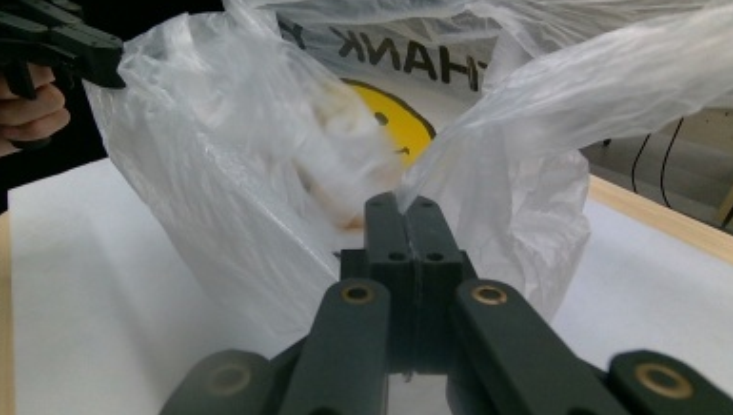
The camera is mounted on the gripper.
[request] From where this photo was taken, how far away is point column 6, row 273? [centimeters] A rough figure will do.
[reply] Looks like 40cm.
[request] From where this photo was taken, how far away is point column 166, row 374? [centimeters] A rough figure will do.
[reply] Looks like 29cm.
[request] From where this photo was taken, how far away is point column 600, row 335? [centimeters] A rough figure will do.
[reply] Looks like 30cm.
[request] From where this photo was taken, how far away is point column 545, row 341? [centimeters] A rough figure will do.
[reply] Looks like 6cm.
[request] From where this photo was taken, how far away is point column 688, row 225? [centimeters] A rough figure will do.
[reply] Looks like 40cm.
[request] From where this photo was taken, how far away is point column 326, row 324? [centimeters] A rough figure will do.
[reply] Looks like 6cm.
